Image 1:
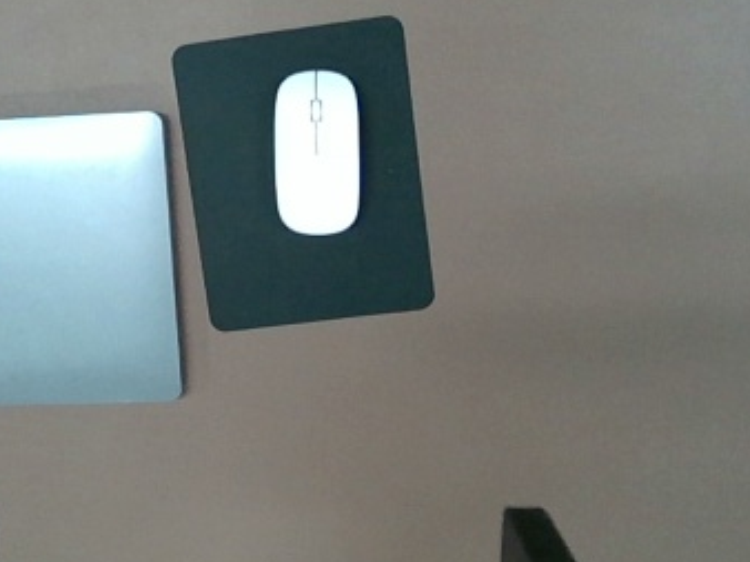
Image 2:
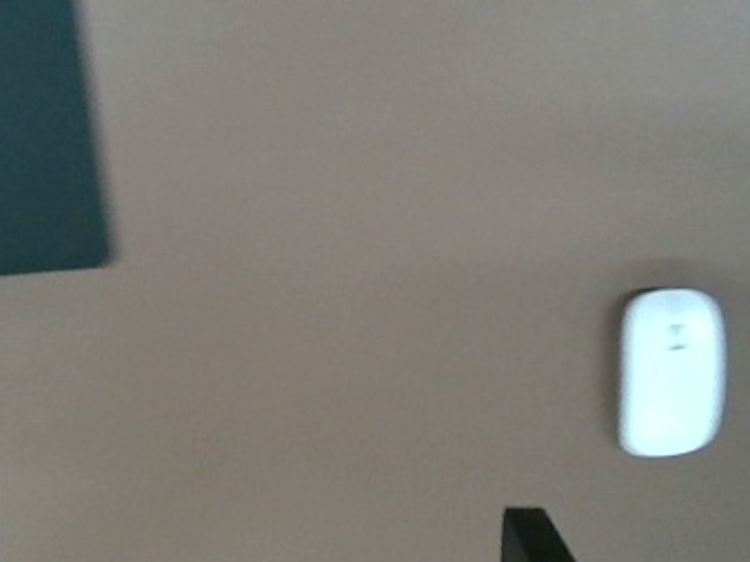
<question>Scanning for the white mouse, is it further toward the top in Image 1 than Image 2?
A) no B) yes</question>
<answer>B)</answer>
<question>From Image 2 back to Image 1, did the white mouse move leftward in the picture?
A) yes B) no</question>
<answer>A)</answer>
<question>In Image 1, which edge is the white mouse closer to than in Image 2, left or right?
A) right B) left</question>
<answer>B)</answer>
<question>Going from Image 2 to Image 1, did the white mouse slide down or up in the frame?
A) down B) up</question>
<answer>B)</answer>
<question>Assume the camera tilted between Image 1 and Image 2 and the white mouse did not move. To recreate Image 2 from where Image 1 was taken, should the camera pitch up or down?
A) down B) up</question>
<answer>B)</answer>
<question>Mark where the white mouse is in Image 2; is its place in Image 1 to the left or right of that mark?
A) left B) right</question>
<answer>A)</answer>
